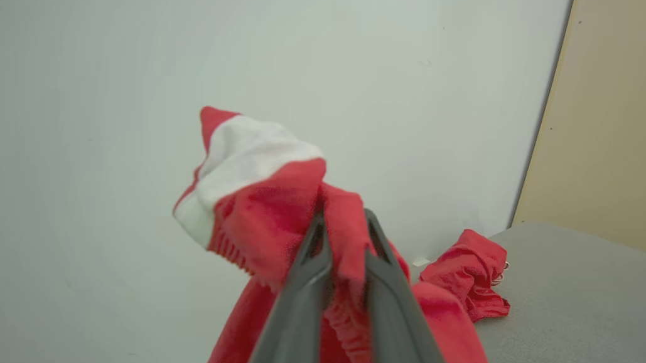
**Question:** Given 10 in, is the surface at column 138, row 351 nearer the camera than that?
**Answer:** No.

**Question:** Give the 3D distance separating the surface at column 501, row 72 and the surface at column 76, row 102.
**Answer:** I'd say 51.0 in.

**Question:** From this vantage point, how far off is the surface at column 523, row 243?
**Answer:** About 34.7 in.

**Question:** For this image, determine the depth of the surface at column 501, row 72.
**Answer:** 45.4 in.

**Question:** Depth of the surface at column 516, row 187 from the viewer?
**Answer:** Around 60.6 in.

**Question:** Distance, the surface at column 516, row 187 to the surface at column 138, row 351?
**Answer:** Around 66.7 in.

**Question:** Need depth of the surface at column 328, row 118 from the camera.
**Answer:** It's roughly 28.5 in from the lens.

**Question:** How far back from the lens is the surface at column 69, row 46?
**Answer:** About 16.9 in from the camera.

